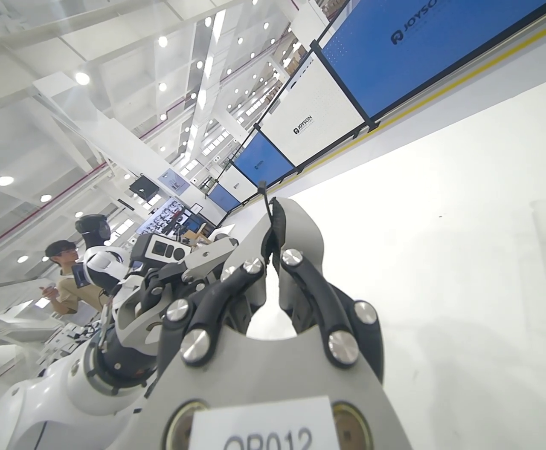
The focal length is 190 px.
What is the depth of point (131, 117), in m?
4.341
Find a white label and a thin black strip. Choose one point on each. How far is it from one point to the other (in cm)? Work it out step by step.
White label: at (302, 424), depth: about 4.2 cm
Thin black strip: at (315, 47), depth: about 184.1 cm
Difference in the image plane: about 166.0 cm
Depth difference = 184.1 - 4.2 = 179.9 cm
Straight-line distance = sqrt(difference in the image plane^2 + depth difference^2) = sqrt(166.0^2 + 179.9^2) = 244.8 cm
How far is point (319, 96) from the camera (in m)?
2.144
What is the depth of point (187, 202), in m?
4.126
